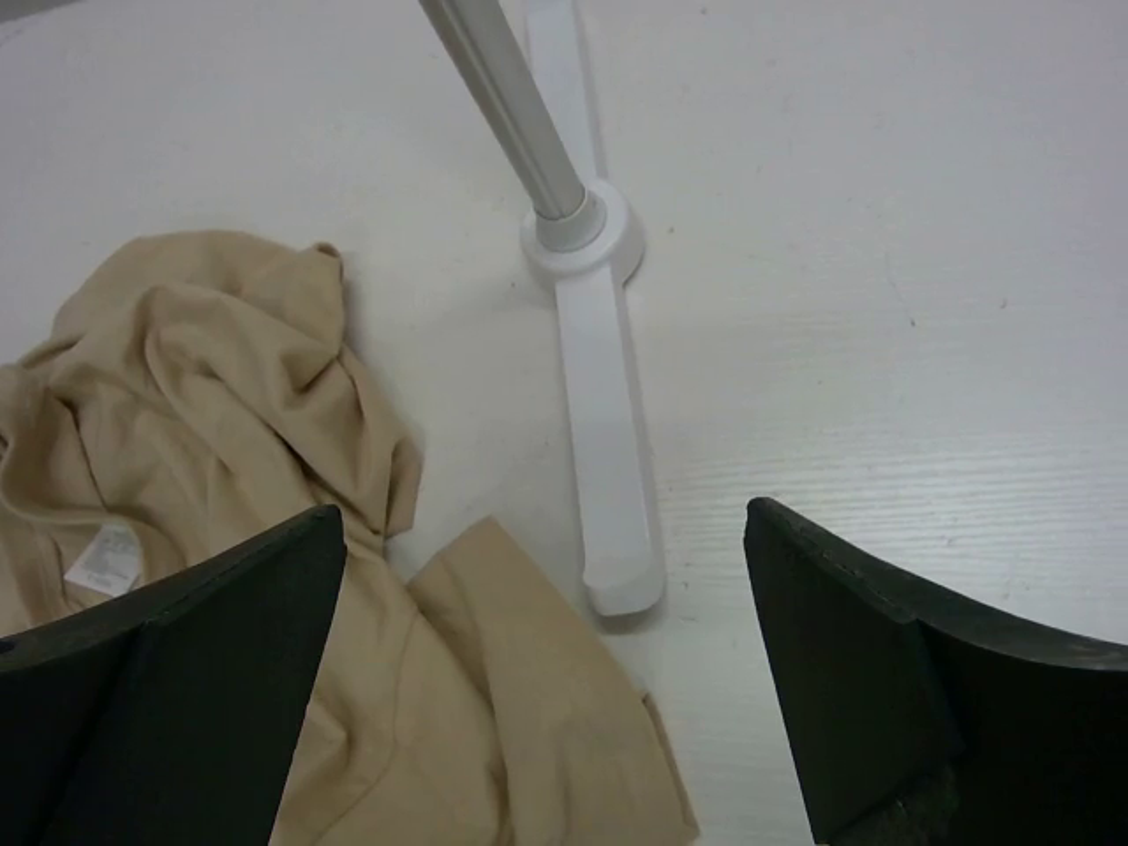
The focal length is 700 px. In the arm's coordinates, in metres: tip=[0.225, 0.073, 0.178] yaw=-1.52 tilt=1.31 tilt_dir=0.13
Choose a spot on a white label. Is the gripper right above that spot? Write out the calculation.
White label: at (108, 568)
Going straight down, the gripper lands at: (663, 628)
Gap right in the picture ≈ -0.268 m
Gap up in the picture ≈ 0.035 m
Picture right, in the arm's axes = (cos(yaw), sin(yaw)) = (cos(-1.52), sin(-1.52)) = (0.051, -0.999)
Picture up, in the arm's axes = (-sin(yaw), cos(yaw)) = (0.999, 0.051)
Move = gap right × picture right + gap up × picture up = -0.268 × (0.051, -0.999) + 0.035 × (0.999, 0.051) = (0.021, 0.270) m
New position = tip + move = (0.225, 0.073) + (0.021, 0.270) = (0.246, 0.343) m
Length of the move = √(0.021² + 0.270²) = 0.271 m
Lined up (within 0.02 m)? 0.271 ≥ 0.02, so no
